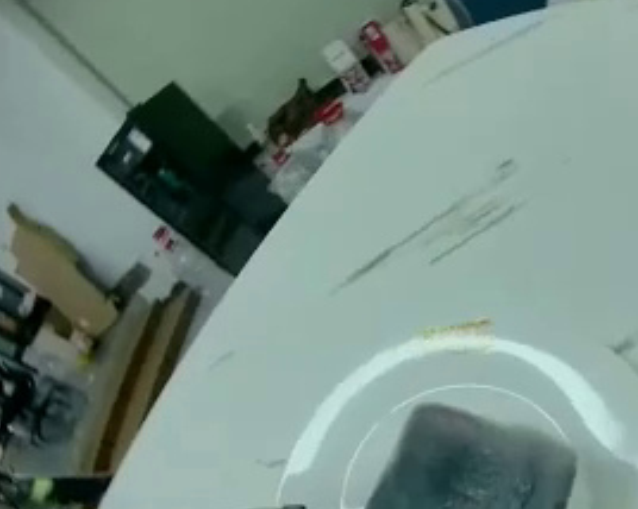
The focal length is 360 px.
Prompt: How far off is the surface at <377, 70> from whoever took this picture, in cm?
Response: 200.4 cm

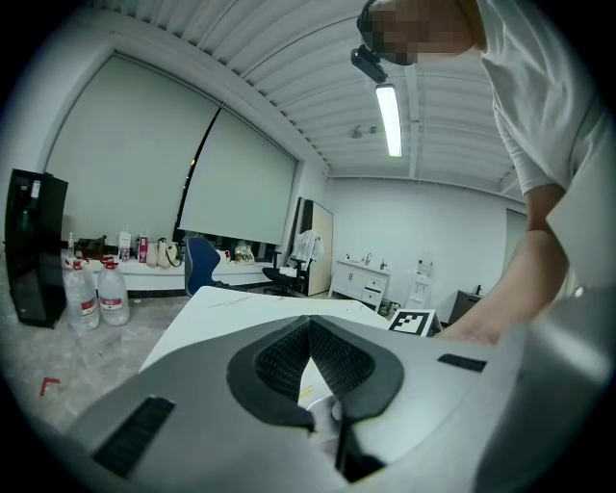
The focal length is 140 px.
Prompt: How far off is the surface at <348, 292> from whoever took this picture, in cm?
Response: 286.3 cm

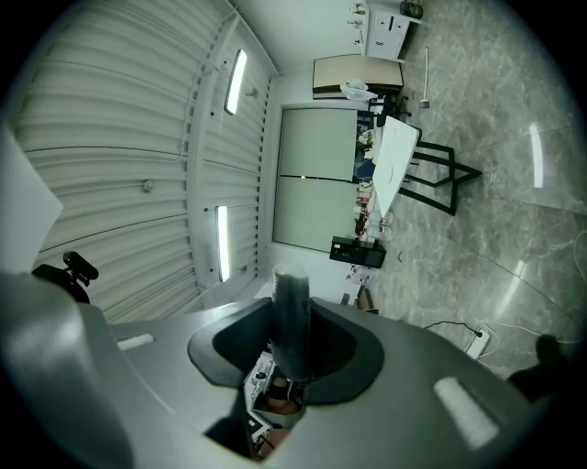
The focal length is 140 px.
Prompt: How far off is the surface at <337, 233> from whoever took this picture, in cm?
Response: 342.8 cm

